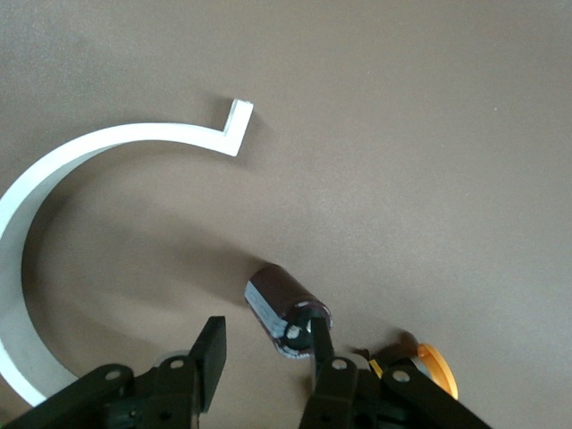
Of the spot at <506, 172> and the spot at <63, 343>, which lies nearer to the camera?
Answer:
The spot at <63, 343>.
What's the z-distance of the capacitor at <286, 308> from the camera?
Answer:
6.2 inches.
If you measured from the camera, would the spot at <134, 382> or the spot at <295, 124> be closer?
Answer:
The spot at <134, 382>.
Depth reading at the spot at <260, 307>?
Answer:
6.8 inches.
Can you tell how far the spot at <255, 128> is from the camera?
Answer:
7.1 inches.
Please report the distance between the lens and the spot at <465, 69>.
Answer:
8.1 inches.
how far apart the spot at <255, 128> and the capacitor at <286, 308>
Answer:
3.6 inches.
